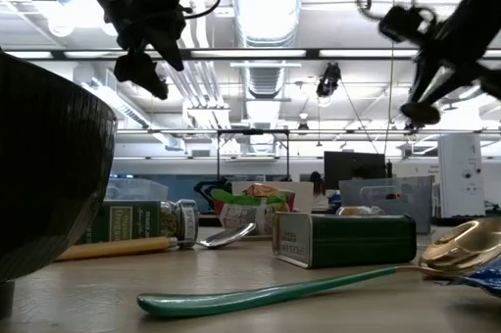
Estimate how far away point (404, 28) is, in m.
0.37
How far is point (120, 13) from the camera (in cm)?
46.2
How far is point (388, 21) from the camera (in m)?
0.38
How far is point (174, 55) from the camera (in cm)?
45.0
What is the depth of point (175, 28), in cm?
52.5
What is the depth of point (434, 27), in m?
0.42
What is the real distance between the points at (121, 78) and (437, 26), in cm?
47.9
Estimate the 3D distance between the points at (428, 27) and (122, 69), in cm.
45.9
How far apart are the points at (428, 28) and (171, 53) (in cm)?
35.2
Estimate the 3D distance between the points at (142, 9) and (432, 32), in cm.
38.4
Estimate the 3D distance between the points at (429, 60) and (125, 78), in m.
0.44
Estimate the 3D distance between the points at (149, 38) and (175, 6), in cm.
5.9
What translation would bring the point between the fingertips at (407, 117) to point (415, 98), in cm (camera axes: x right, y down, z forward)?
0.0, -2.0, -2.1
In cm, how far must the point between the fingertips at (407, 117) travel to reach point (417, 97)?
3.1
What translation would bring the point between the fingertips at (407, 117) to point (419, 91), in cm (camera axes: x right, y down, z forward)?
0.2, -2.7, -2.7
